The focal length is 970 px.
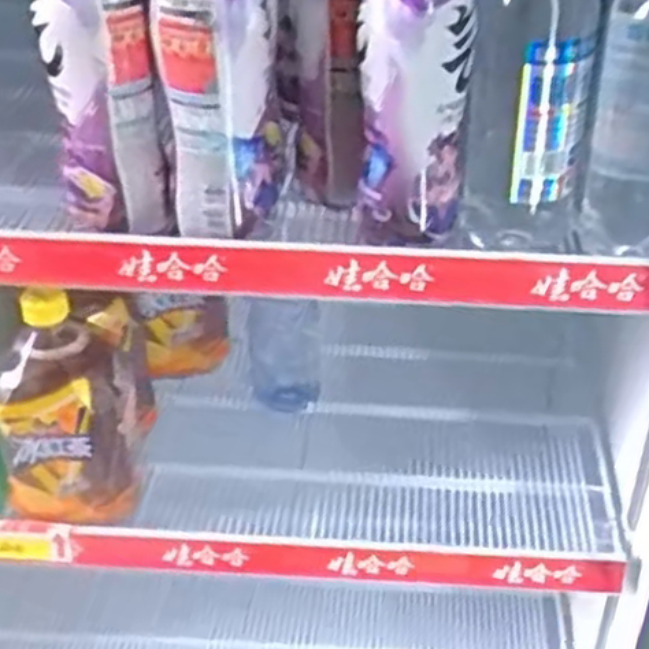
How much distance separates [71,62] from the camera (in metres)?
0.55

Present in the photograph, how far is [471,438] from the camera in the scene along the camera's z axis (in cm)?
90.5

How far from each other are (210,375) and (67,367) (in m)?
0.22

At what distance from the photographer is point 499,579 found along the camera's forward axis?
73.1cm

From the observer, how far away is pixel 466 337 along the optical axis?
3.117 feet

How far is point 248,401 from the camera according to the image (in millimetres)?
918

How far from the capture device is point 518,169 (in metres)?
0.57

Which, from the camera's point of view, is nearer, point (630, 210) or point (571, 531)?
point (630, 210)

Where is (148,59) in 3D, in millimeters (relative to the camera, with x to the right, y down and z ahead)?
(-100, -151, 560)

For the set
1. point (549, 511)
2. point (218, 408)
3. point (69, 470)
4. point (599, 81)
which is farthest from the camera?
point (218, 408)

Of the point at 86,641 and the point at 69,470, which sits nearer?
the point at 69,470

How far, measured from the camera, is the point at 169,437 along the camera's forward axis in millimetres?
962

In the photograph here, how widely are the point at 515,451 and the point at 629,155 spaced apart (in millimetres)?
373

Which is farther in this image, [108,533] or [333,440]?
[333,440]

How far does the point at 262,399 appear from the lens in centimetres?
91.5

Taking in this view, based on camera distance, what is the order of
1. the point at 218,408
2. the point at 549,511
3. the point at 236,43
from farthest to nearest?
the point at 218,408 → the point at 549,511 → the point at 236,43

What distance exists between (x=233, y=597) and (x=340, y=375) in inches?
11.76

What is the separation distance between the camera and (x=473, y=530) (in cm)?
82.3

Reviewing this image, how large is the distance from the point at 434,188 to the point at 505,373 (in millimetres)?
425

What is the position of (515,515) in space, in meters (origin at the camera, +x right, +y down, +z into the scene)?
(0.164, 0.164, 0.821)

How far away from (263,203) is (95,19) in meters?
0.14

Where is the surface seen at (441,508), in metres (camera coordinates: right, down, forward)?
(0.101, 0.159, 0.832)

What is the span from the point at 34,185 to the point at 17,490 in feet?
0.75
